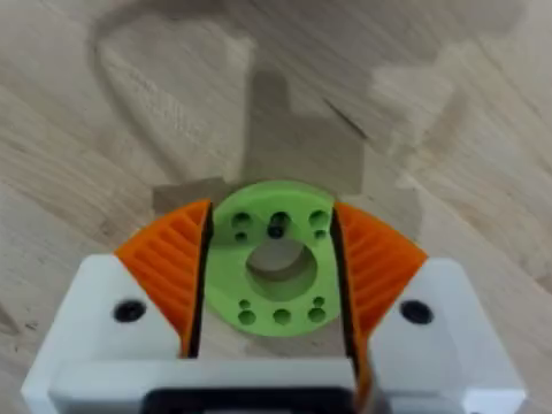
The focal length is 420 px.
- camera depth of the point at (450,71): 20.9 cm.
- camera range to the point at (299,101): 21.0 cm.
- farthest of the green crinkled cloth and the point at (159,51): Not in frame.
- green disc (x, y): (278,273)
